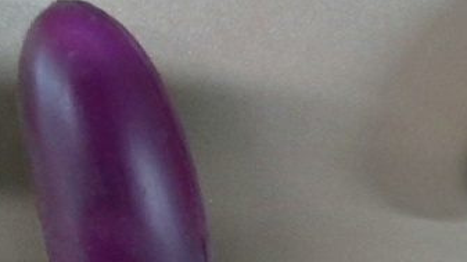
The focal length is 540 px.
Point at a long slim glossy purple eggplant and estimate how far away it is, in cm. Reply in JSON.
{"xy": [114, 171], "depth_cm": 10.7}
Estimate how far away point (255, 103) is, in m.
0.147
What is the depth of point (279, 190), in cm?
15.6
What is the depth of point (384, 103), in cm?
15.6
